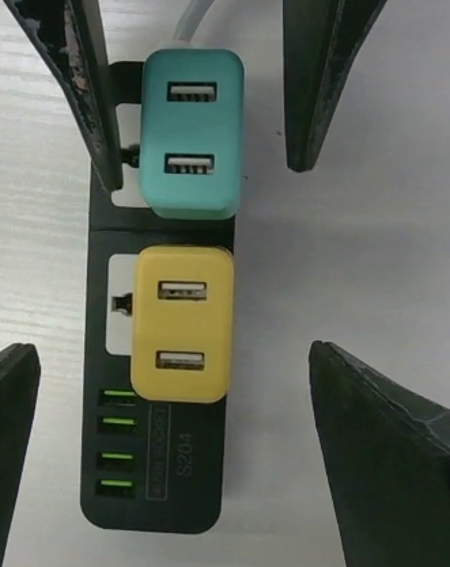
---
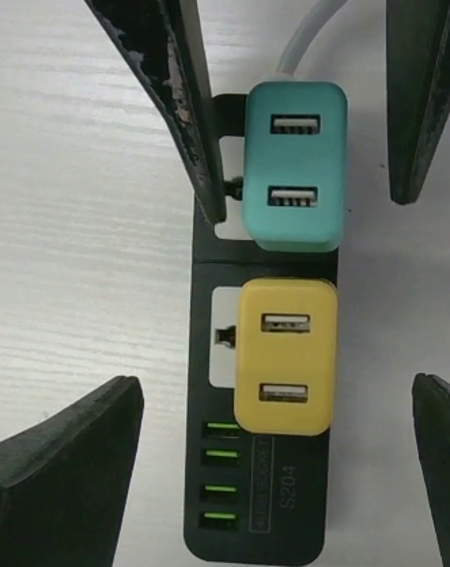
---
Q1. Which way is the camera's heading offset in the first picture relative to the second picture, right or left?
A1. right

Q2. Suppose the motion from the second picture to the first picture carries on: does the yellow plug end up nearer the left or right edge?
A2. left

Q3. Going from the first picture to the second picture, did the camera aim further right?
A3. no

